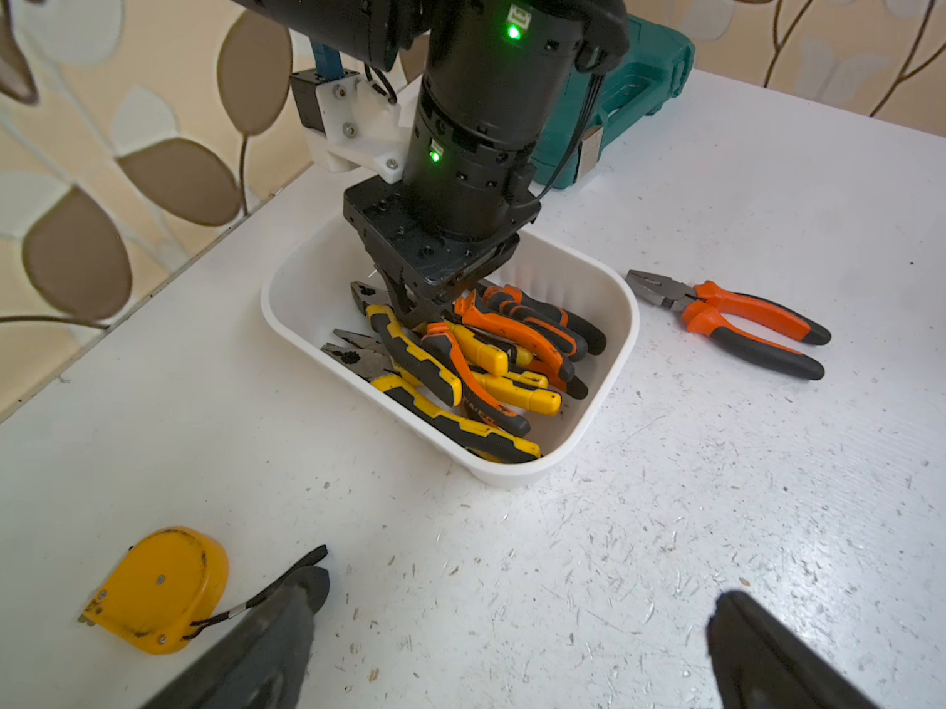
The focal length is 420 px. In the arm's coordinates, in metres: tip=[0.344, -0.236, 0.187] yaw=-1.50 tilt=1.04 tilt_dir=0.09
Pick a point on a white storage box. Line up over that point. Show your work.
White storage box: pixel (307, 293)
Where the gripper would land: (522, 639)
Offset right in the image ≈ -0.161 m
Offset up in the image ≈ 0.212 m
Image right, in the arm's axes = (cos(yaw), sin(yaw)) = (cos(-1.50), sin(-1.50)) = (0.071, -0.997)
Image up, in the arm's axes = (-sin(yaw), cos(yaw)) = (0.997, 0.071)
Move = offset right * image right + offset up * image up = -0.161 * (0.071, -0.997) + 0.212 * (0.997, 0.071) = (0.200, 0.176) m
Goal = tip + move = (0.344, -0.236) + (0.200, 0.176) = (0.544, -0.060) m
Distance to move = sqrt(0.200^2 + 0.176^2) = 0.266 m
Lined up before moving (within 0.02 m)? 0.266 >= 0.02, so no
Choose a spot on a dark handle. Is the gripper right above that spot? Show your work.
Dark handle: pixel (762, 353)
Where the gripper would land: (522, 639)
Offset right in the image ≈ 0.185 m
Offset up in the image ≈ 0.172 m
Image right, in the arm's axes = (cos(yaw), sin(yaw)) = (cos(-1.50), sin(-1.50)) = (0.071, -0.997)
Image up, in the arm's axes = (-sin(yaw), cos(yaw)) = (0.997, 0.071)
Move = offset right * image right + offset up * image up = 0.185 * (0.071, -0.997) + 0.172 * (0.997, 0.071) = (0.185, -0.172) m
Goal = tip + move = (0.344, -0.236) + (0.185, -0.172) = (0.529, -0.408) m
Distance to move = sqrt(0.185^2 + (-0.172)^2) = 0.253 m
Lined up (within 0.02 m)? 0.253 >= 0.02, so no
